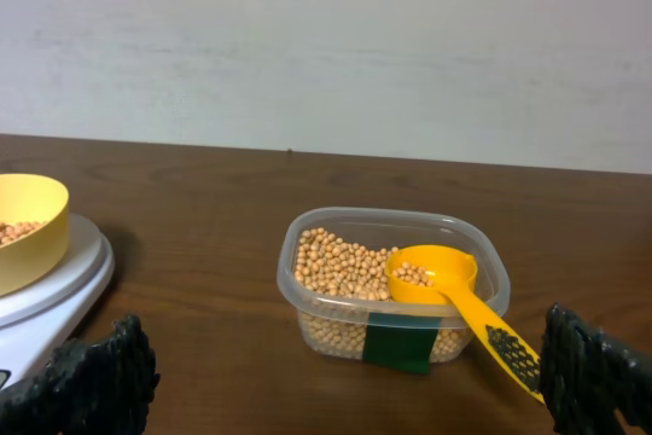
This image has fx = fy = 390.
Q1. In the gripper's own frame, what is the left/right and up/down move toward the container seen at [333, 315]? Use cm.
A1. Move 0.3 cm to the left and 8.5 cm down.

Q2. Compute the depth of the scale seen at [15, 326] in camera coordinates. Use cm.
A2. That's 26.6 cm.

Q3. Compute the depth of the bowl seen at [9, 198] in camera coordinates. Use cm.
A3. That's 31.8 cm.

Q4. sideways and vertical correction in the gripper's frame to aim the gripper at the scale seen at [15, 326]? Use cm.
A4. The sideways and vertical offset from the gripper's axis to the scale seen at [15, 326] is 22.1 cm to the left and 10.9 cm down.

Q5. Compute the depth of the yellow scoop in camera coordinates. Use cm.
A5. That's 29.8 cm.

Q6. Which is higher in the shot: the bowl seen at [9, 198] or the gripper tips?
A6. In the shot, the bowl seen at [9, 198] appears higher than the gripper tips.

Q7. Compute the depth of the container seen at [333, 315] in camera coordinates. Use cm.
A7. That's 24.1 cm.

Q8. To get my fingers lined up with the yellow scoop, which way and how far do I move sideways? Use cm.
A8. Approximately 8.5 cm to the right.

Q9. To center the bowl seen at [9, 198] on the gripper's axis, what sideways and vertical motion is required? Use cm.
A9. In the gripper frame, pointing the fingers straight at the bowl seen at [9, 198] calls for a shift of 27.1 cm to the left and 4.9 cm down.

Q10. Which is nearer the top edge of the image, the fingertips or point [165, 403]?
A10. The fingertips are closer to the top edge than point [165, 403].

